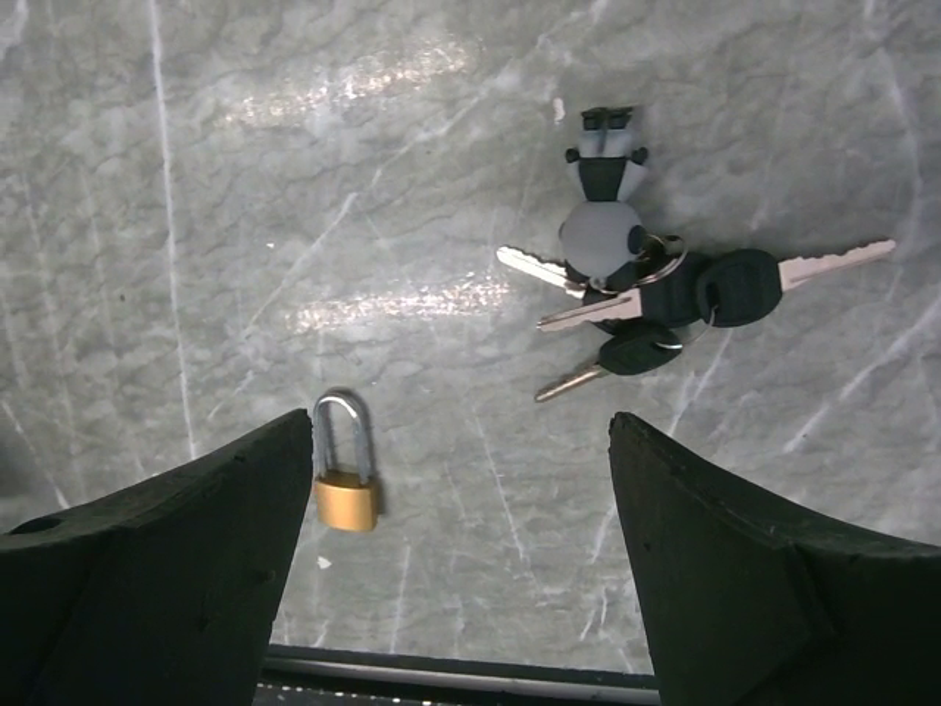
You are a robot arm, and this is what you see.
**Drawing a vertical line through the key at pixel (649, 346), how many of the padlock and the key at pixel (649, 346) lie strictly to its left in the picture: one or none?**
one

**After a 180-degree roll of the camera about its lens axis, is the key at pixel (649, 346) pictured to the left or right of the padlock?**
left

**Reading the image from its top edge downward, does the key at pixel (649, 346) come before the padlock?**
yes

